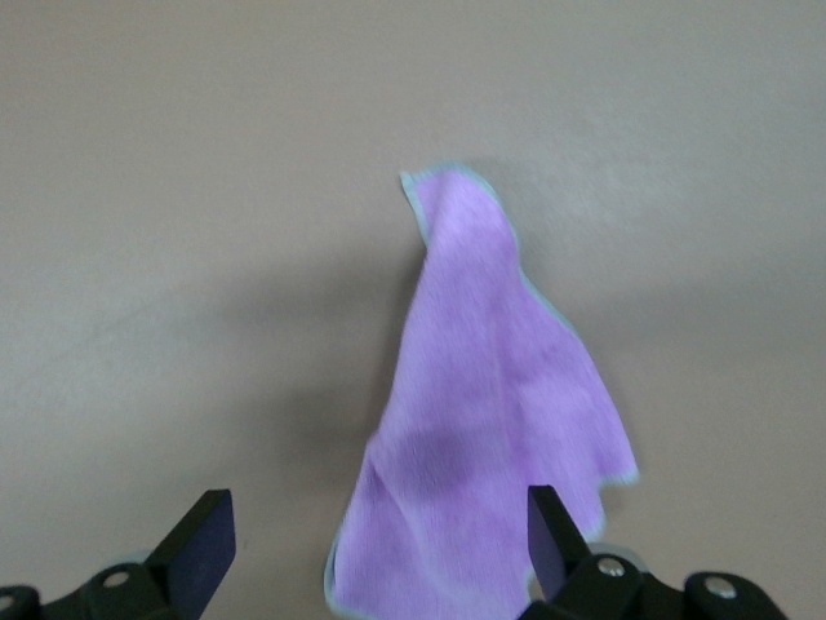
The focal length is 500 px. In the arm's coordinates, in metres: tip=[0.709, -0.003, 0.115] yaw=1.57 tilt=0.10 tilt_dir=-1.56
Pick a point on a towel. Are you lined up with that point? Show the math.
Towel: pixel (500, 407)
Going straight down, the gripper lands at: (411, 408)
Gap right in the picture ≈ 0.045 m
Gap up in the picture ≈ -0.002 m
Picture right, in the arm's axes = (cos(yaw), sin(yaw)) = (cos(1.57), sin(1.57)) = (0.001, 1.000)
Picture up, in the arm's axes = (-sin(yaw), cos(yaw)) = (-1.000, 0.001)
Move = gap right × picture right + gap up × picture up = 0.045 × (0.001, 1.000) + (-0.002) × (-1.000, 0.001) = (0.002, 0.045) m
New position = tip + move = (0.709, -0.003) + (0.002, 0.045) = (0.711, 0.042) m
Distance to move = √(0.002² + 0.045²) = 0.045 m
Lined up (within 0.02 m)? 0.045 ≥ 0.02, so no
